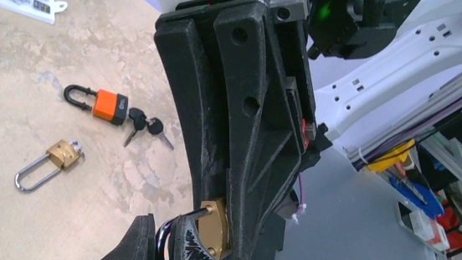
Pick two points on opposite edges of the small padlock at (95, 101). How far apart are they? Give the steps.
Real size ≈ 8.5 cm
Opposite edges: (63, 91), (126, 112)
Apparent size = √((126 − 63)² + (112 − 91)²) = 66 px
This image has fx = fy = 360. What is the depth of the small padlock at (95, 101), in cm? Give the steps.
Distance = focal length × real size / apparent size = 360 × 8.5 / 66 = 46.4 cm
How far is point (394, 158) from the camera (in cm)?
82.2
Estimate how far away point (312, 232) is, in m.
0.601
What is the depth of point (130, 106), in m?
0.529
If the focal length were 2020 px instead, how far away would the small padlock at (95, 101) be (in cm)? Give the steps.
Distance = focal length × real size / apparent size = 2020 × 8.5 / 66 = 260.2 cm
